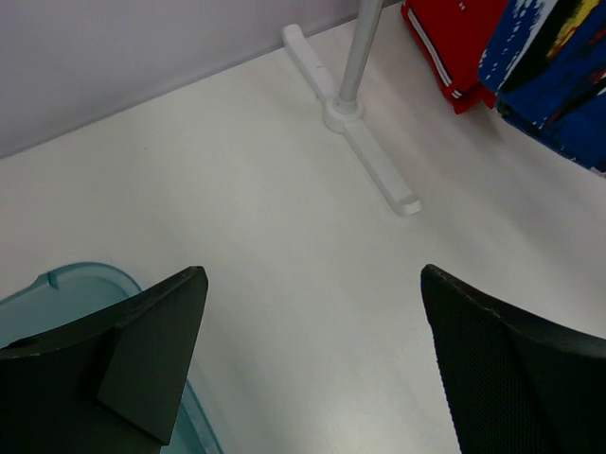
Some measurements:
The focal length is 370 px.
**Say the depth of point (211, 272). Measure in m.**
0.464 metres

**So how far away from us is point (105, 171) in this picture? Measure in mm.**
521 millimetres

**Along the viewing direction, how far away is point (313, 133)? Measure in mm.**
543 millimetres

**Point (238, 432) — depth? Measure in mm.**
396 millimetres

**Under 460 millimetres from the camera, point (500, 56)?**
Yep

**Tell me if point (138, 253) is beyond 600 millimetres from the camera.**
Nope

